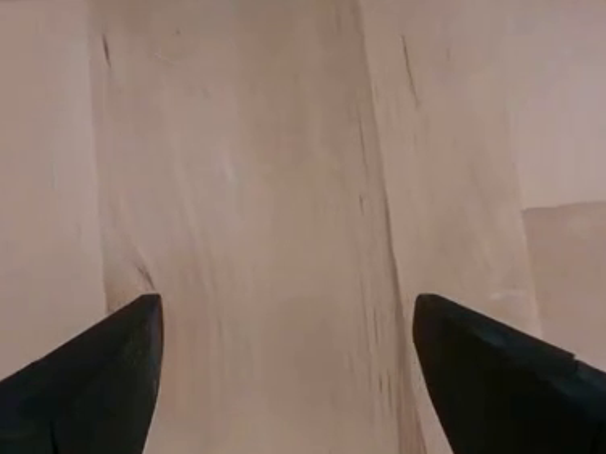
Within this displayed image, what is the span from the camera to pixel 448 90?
184 millimetres

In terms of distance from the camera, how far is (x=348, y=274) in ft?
0.551

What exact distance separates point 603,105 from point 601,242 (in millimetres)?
49

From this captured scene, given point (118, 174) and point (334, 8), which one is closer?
point (118, 174)

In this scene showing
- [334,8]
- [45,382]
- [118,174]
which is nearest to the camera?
[45,382]

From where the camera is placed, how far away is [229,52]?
0.170 metres

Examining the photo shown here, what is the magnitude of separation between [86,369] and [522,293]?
15.0 centimetres

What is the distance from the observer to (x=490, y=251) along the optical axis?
17.9cm

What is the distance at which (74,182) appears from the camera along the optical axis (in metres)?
0.155

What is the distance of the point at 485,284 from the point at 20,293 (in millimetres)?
146

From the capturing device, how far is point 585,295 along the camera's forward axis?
18.3 cm

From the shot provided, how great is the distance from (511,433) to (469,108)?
0.129 metres

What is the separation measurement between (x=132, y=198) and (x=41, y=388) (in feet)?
0.333

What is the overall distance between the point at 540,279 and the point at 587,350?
28 mm

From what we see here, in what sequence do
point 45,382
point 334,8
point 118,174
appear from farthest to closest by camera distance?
point 334,8 → point 118,174 → point 45,382

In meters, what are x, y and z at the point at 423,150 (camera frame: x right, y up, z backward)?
(0.039, 0.026, -0.179)

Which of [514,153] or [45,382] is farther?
[514,153]

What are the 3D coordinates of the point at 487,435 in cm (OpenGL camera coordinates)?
(2.9, -3.3, -8.6)

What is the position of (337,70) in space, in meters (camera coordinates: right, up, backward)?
(0.011, 0.053, -0.177)

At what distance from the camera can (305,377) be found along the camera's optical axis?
161mm

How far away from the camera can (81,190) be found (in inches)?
6.09

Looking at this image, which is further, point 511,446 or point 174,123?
point 174,123

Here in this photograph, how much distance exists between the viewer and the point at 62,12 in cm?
16.1
